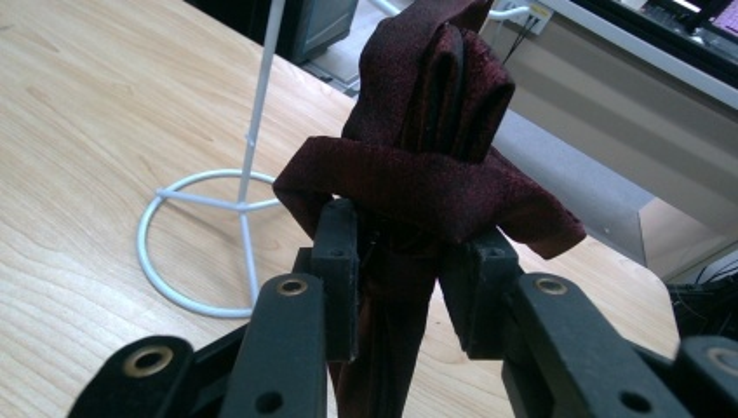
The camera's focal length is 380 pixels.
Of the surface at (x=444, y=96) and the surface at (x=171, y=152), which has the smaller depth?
The surface at (x=444, y=96), I think.

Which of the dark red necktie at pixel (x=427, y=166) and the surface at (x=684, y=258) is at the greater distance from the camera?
The surface at (x=684, y=258) lies farther out.

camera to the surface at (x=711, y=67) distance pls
Around 41.8 inches.

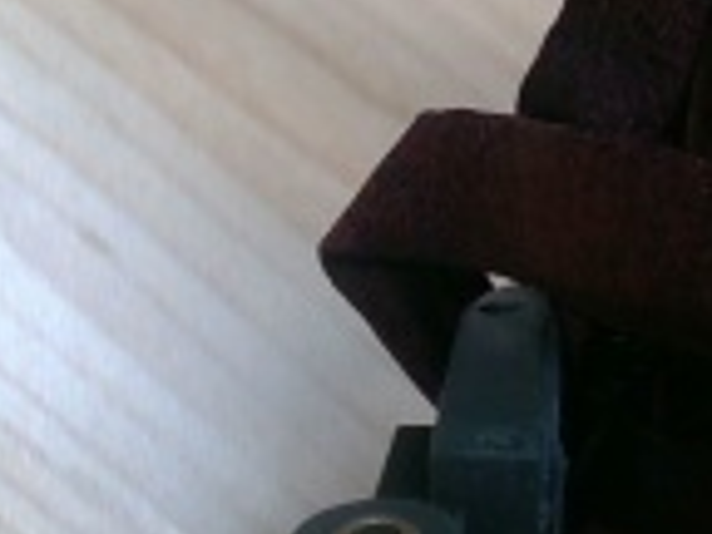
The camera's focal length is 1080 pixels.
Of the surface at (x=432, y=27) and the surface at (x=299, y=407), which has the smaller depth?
The surface at (x=299, y=407), I think.

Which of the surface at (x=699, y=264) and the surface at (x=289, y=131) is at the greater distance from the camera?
The surface at (x=289, y=131) lies farther out.

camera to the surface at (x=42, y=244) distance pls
Around 6.0 inches.

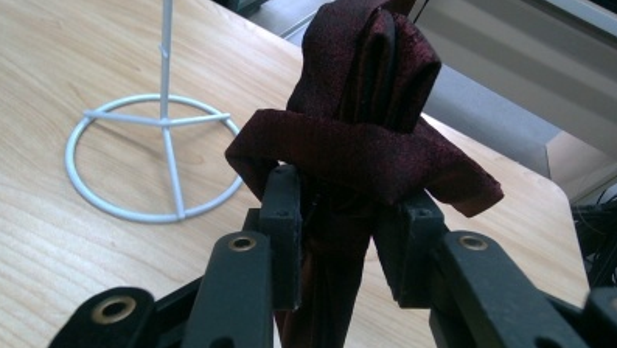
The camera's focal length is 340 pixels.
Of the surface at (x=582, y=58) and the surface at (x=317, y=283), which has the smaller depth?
The surface at (x=317, y=283), I think.

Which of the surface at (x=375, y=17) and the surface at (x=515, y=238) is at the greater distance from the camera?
The surface at (x=515, y=238) lies farther out.

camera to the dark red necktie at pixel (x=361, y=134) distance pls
Around 3.2 inches.

